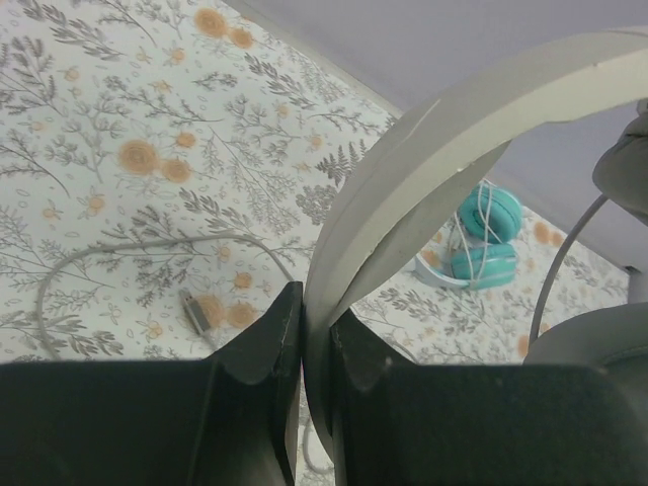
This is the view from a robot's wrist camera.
viewer distance to the surface at (x=66, y=276) - 38 cm
sensor-to-surface at (x=53, y=49) distance - 41 cm
true distance the surface at (x=348, y=44) to the surface at (x=53, y=49) - 35 cm
farther item, the surface at (x=459, y=267) vs the surface at (x=236, y=322) - the surface at (x=459, y=267)
